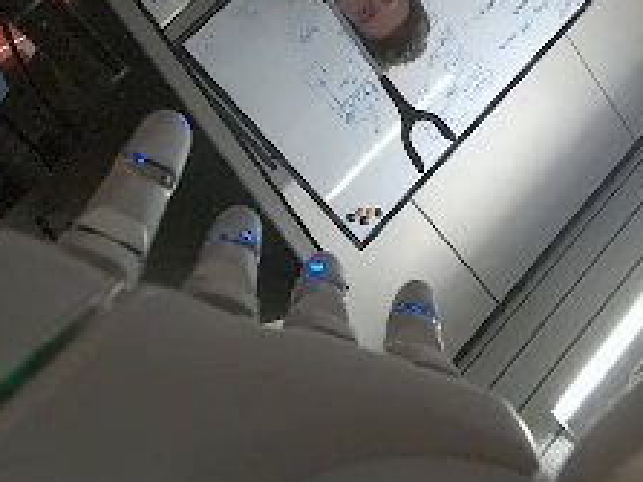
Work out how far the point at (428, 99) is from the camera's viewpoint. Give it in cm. Close to 198.0 cm.
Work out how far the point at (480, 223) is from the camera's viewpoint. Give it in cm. Close to 235.3 cm.
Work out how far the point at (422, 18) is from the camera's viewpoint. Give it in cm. Close to 145.1 cm.
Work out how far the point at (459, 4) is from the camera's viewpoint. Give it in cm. Close to 192.7 cm.
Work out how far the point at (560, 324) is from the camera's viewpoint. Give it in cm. Close to 209.6 cm.
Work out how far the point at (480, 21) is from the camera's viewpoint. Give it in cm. Close to 195.0 cm.
